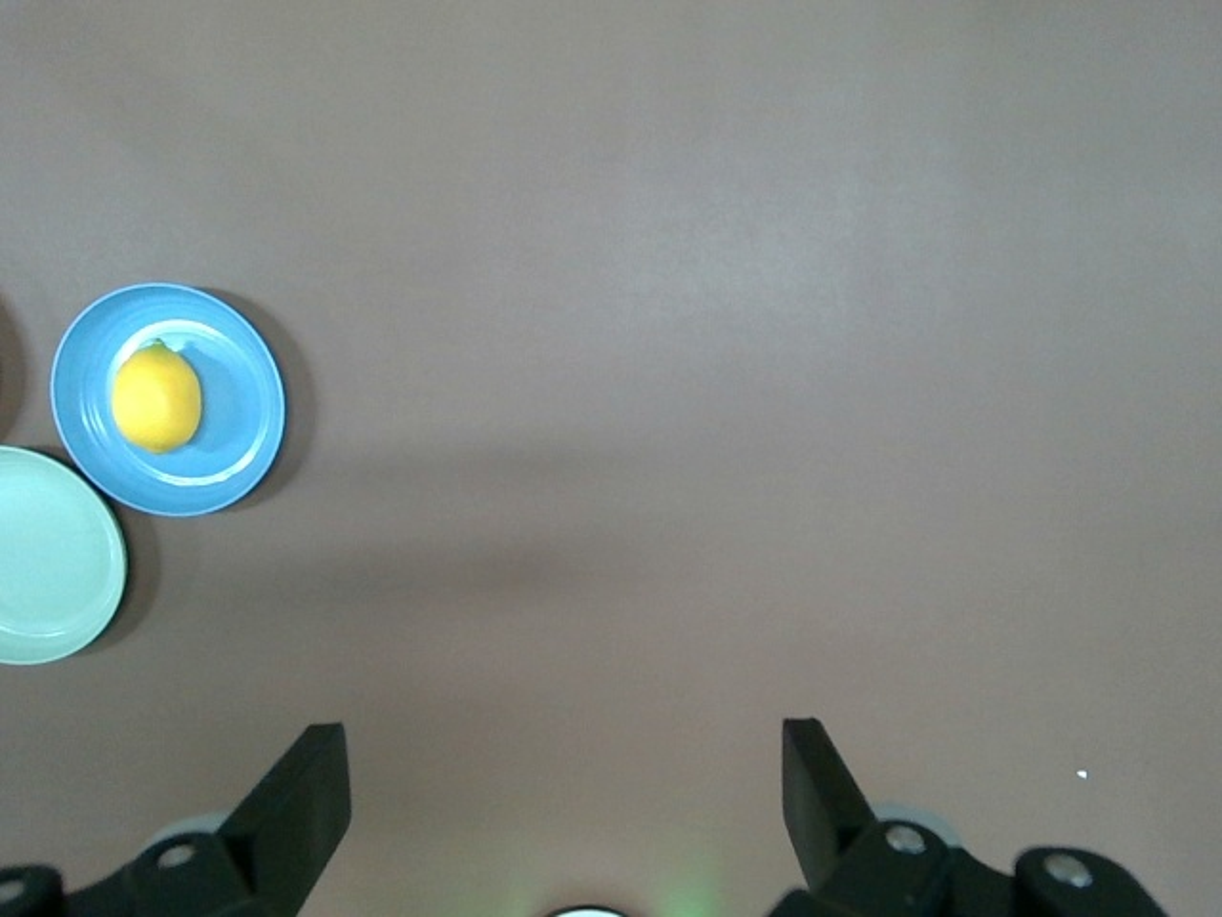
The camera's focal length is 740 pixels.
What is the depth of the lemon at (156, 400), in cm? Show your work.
Physical size: about 7.9 cm
Edge pixels: (133, 354), (179, 445)
Size in pixels = sqrt((179 - 133)^2 + (445 - 354)^2) = 102 px
Distance from the camera = focal length * physical size / size in pixels = 740 * 7.9 / 102 = 57.3 cm
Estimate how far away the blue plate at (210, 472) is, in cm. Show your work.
Physical size: about 19.6 cm
Edge pixels: (52, 399), (283, 399)
Size in pixels = 283 - 52 = 231 px
Distance from the camera = focal length * physical size / size in pixels = 740 * 19.6 / 231 = 62.8 cm
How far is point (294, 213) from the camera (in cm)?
62.3
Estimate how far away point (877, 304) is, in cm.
62.5
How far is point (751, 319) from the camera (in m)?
0.63
